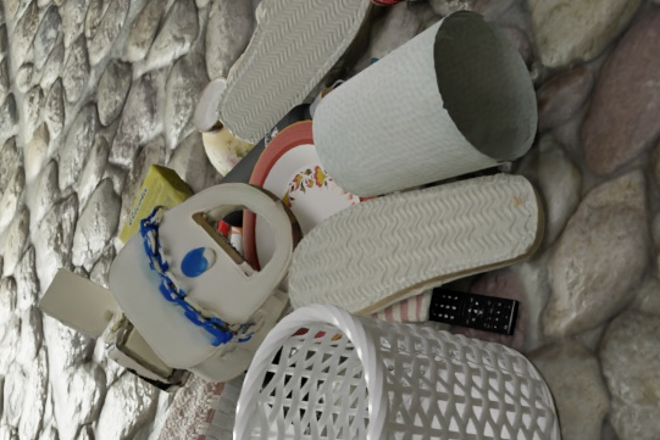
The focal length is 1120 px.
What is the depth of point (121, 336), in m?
1.220
